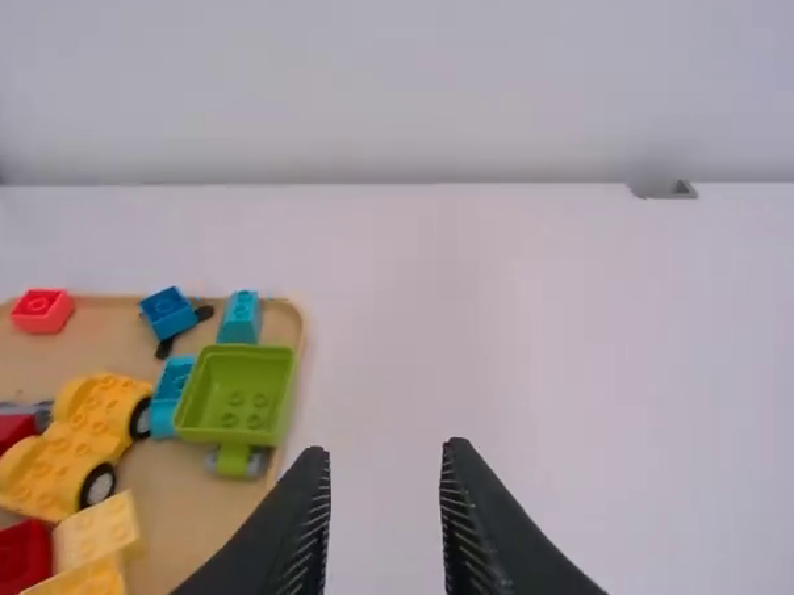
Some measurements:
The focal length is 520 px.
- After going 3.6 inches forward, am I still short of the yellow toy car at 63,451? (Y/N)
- Y
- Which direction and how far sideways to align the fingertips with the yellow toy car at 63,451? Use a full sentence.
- I need to move sideways to line up with the yellow toy car at 63,451, and the move is 7.5 inches to the left.
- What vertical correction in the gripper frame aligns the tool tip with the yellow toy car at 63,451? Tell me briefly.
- Shift 5.9 inches down.
